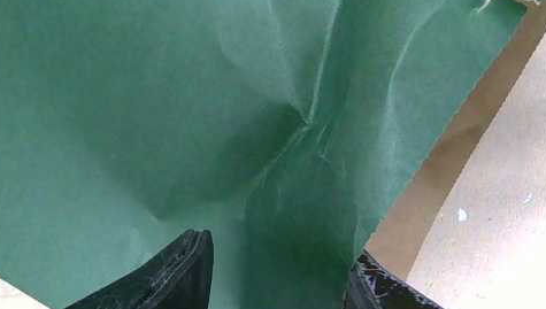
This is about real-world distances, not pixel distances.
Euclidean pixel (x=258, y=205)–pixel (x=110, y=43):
3 inches
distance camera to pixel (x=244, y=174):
8 inches
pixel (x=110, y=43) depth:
8 inches
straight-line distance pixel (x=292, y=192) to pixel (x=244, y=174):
1 inch
